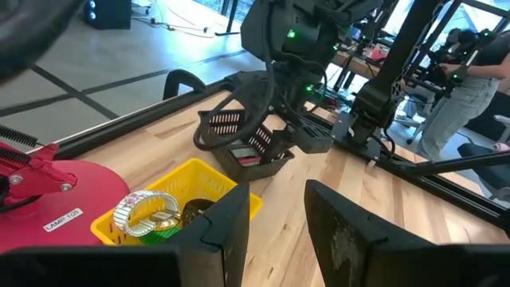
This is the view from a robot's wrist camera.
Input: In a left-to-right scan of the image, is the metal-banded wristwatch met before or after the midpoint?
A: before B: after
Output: A
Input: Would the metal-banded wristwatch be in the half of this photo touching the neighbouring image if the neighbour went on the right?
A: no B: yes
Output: A
